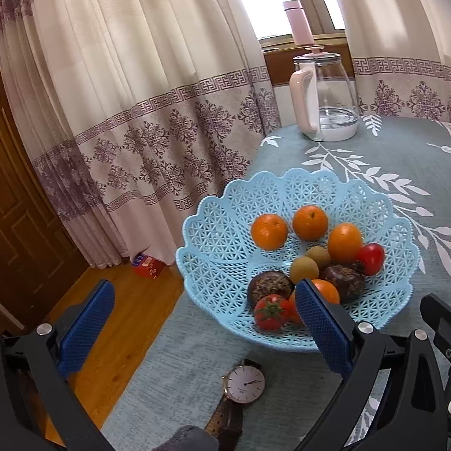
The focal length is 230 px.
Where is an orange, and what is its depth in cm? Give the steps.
Pixel: (269, 230)
Edge pixels: (250, 232), (287, 232)
Size in the image = 287 - 250 = 37 px
Physical size ≈ 3.8 cm
Distance = focal length * physical size / size in the image = 230 * 3.8 / 37 = 23.6 cm
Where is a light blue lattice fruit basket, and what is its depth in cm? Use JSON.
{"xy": [218, 260], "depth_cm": 21.7}
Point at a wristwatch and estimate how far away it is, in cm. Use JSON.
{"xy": [245, 380], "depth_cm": 13.0}
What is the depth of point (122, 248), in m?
1.464
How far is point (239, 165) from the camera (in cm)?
74.8
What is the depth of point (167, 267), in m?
1.356
